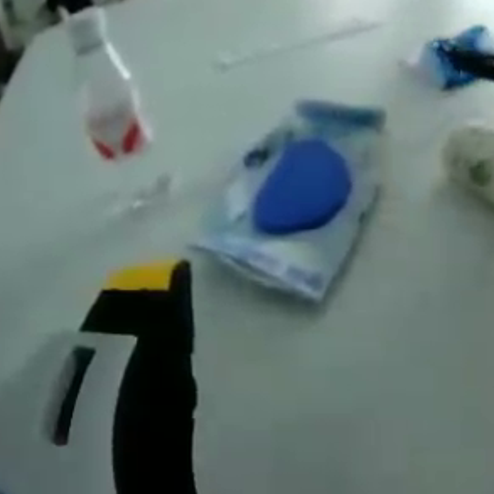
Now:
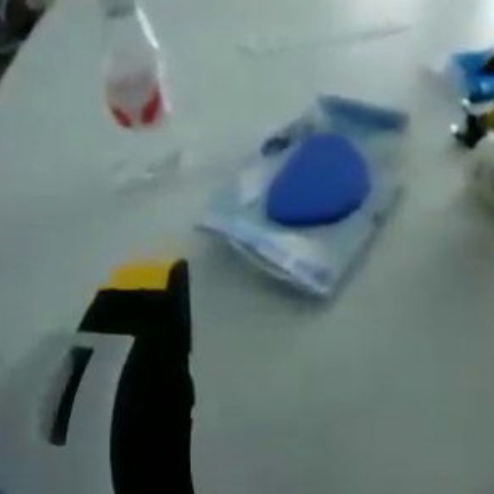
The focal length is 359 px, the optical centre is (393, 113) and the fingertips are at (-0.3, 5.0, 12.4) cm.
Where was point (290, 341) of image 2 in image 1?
[287, 346]
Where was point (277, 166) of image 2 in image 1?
[261, 177]
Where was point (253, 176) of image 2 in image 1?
[239, 190]
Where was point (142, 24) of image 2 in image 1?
[112, 57]
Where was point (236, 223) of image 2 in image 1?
[227, 239]
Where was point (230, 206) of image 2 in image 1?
[219, 223]
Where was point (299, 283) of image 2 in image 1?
[292, 289]
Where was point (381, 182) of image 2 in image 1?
[363, 181]
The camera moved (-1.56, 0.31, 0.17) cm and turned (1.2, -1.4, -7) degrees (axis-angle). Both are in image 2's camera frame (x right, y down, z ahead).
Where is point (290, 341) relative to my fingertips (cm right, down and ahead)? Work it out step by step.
Same point in image 1: (287, 346)
Lens distortion: too large to triangulate
Depth ≈ 18.2 cm
Right of the camera ≈ -6.3 cm
Down from the camera ≈ 14.0 cm
From the fingertips = (right, down, depth) - fingertips = (-6.3, 14.0, 18.2) - (-0.3, 5.0, 12.4) = (-6.0, 9.0, 5.8) cm
Between the fingers? no
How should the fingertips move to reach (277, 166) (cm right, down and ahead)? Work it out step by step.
Same point in image 1: (261, 177)
Lens distortion: too large to triangulate
Depth ≈ 29.6 cm
Right of the camera ≈ -10.0 cm
Down from the camera ≈ 4.5 cm
From the fingertips = (right, down, depth) - fingertips = (-10.0, 4.5, 29.6) - (-0.3, 5.0, 12.4) = (-9.7, -0.5, 17.2) cm
Between the fingers? no
